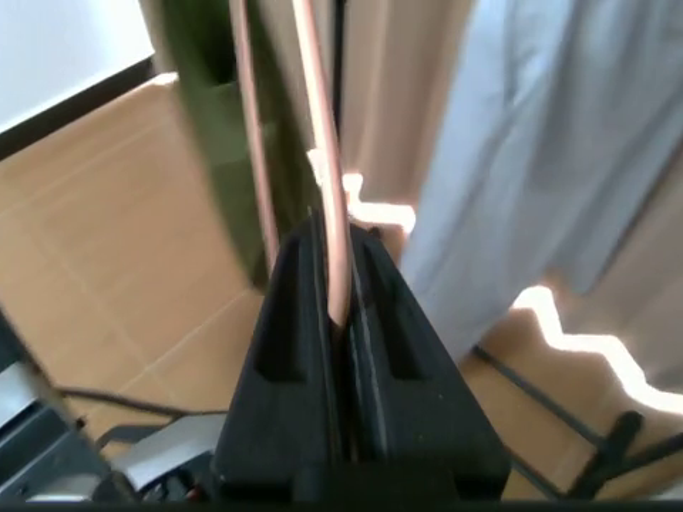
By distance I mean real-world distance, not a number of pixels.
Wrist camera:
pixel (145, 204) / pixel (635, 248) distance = 1.27 m.
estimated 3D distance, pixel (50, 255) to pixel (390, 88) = 1.10 m.
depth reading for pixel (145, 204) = 1.41 m.
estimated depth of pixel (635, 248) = 0.87 m.
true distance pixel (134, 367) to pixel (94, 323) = 0.19 m.
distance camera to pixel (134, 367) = 1.12 m.
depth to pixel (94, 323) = 1.19 m.
